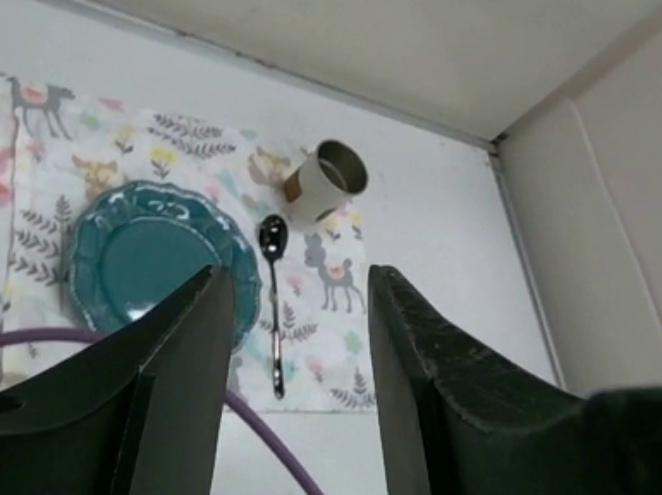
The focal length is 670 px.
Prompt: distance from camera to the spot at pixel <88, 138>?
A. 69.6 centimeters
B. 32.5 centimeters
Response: A.

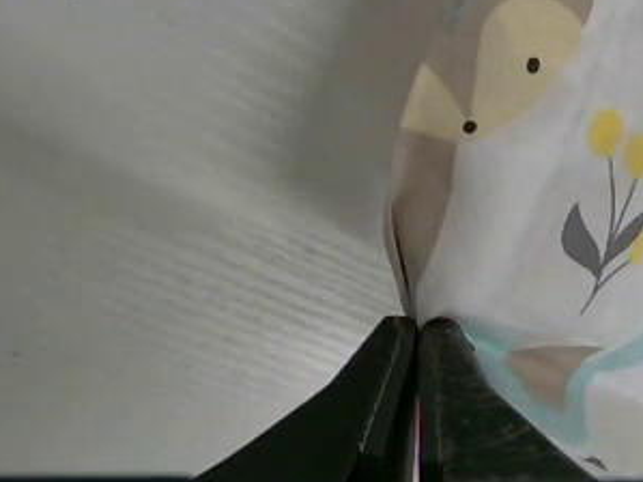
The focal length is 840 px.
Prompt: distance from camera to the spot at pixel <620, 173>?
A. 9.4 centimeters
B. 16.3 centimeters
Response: B.

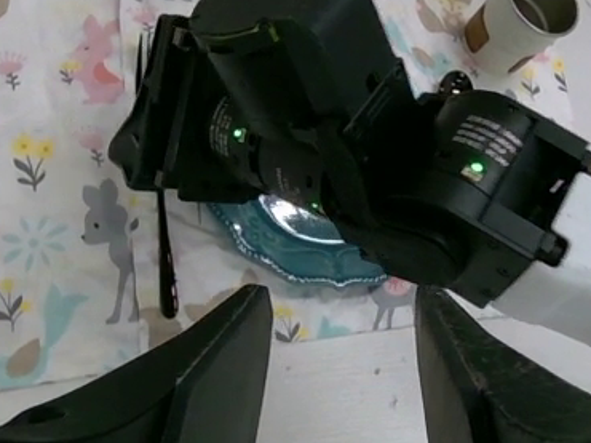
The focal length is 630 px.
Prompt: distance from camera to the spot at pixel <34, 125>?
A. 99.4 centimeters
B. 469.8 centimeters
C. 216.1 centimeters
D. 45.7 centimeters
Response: D.

